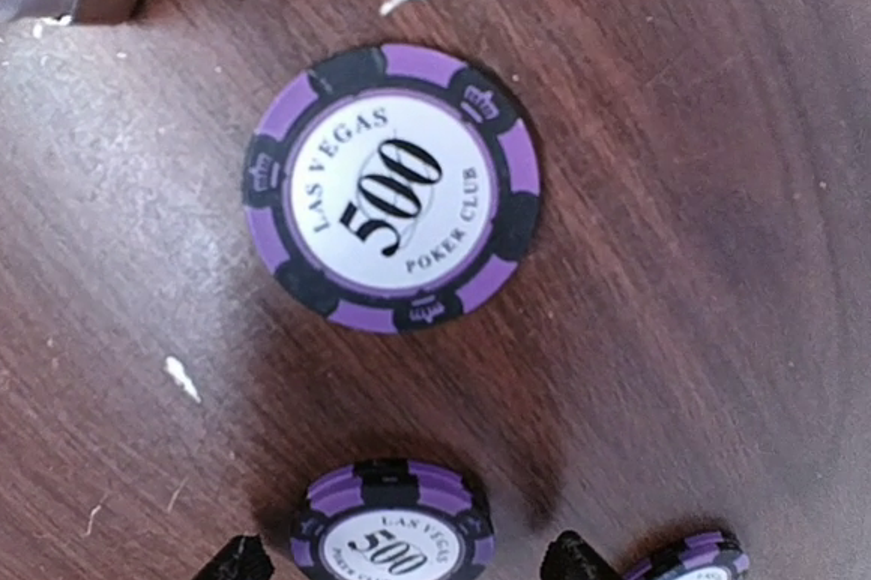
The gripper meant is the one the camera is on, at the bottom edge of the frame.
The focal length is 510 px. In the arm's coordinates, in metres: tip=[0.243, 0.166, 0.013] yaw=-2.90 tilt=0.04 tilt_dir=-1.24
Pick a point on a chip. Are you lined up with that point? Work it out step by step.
Chip: pixel (392, 173)
Spot straight below the gripper: (406, 562)
Gap right in the picture ≈ -0.001 m
Gap up in the picture ≈ 0.075 m
Picture right, in the arm's axes = (cos(yaw), sin(yaw)) = (cos(-2.90), sin(-2.90)) = (-0.971, -0.239)
Picture up, in the arm's axes = (-sin(yaw), cos(yaw)) = (0.239, -0.971)
Move = gap right × picture right + gap up × picture up = -0.001 × (-0.971, -0.239) + 0.075 × (0.239, -0.971) = (0.019, -0.073) m
Target = tip + move = (0.243, 0.166) + (0.019, -0.073) = (0.262, 0.093) m
Length of the move = √(0.019² + (-0.073)²) = 0.075 m
Lined up (within 0.02 m)? 0.075 ≥ 0.02, so no
